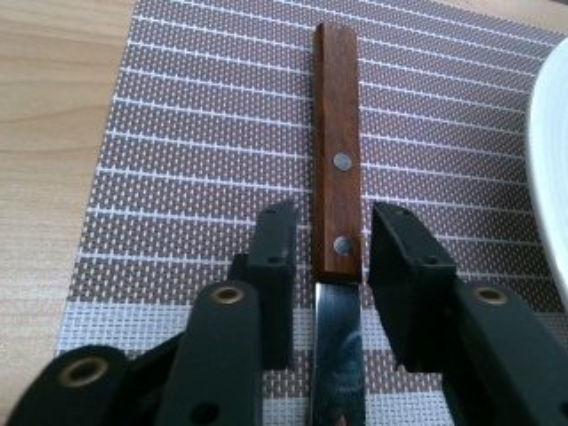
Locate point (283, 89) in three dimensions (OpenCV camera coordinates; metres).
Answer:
(0.000, -0.046, 0.144)

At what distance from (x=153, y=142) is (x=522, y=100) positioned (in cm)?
16.4

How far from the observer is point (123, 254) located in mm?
107

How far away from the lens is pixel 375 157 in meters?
0.141

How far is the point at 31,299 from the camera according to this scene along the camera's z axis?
9.9cm

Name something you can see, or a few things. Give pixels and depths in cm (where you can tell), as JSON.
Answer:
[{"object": "striped placemat", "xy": [208, 134], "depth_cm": 12.9}, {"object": "knife", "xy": [336, 151]}]

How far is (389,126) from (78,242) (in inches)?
4.47

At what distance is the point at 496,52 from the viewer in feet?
0.611

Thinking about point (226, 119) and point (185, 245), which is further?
point (226, 119)

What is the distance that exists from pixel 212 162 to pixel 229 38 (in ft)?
0.186

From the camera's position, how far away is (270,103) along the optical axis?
140 mm

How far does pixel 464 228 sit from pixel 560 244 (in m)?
0.043

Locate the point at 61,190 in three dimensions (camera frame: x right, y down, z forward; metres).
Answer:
(-0.063, -0.006, 0.111)

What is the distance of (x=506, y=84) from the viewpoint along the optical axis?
0.581 ft

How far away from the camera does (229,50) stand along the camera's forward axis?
0.481ft

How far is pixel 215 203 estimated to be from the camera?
0.120 m

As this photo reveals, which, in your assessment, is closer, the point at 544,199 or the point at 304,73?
the point at 544,199

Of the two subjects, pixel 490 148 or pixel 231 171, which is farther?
pixel 490 148
